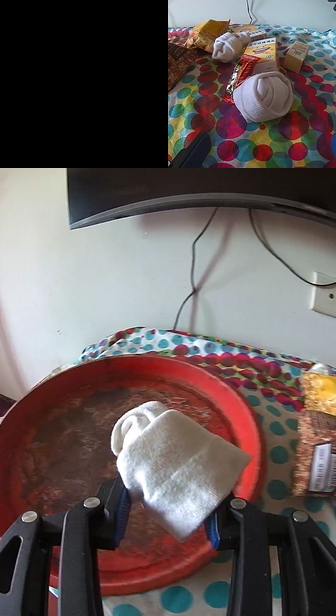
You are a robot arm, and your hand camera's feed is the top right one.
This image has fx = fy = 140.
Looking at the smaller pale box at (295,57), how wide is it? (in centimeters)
About 2.9 cm

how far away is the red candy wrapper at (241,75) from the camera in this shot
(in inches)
About 6.4 in

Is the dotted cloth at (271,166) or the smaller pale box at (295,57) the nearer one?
The dotted cloth

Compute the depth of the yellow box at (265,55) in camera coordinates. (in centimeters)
About 19.0 cm

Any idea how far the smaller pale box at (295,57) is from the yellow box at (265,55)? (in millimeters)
About 49 mm

